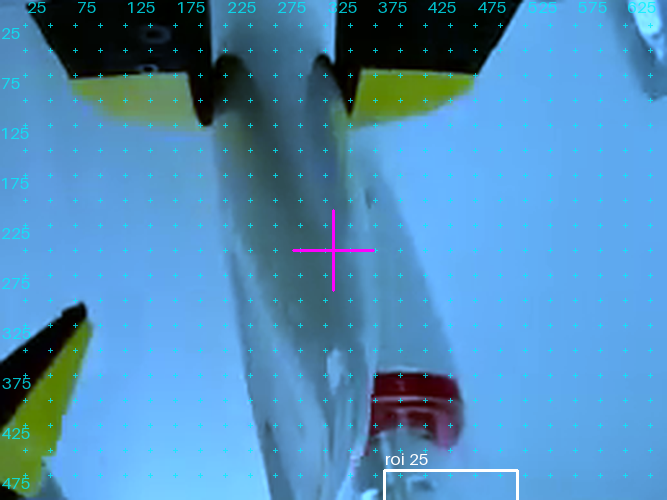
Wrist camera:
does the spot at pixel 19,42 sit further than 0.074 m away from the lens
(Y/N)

Y

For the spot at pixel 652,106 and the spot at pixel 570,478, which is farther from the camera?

The spot at pixel 570,478

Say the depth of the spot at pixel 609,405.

0.388 m

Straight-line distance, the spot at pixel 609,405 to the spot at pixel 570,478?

0.127 m

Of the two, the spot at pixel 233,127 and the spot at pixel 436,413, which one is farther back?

The spot at pixel 436,413

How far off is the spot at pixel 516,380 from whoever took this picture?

0.347 m

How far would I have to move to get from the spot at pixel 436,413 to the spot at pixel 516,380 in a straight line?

0.239 m

